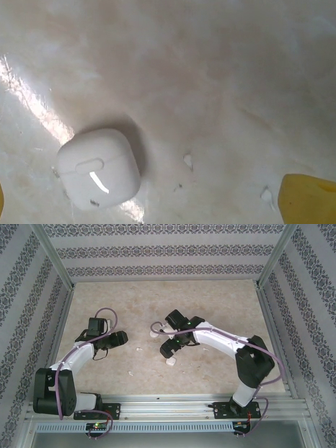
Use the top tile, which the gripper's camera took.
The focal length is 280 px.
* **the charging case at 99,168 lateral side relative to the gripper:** left
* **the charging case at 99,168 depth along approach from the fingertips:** 52 millimetres
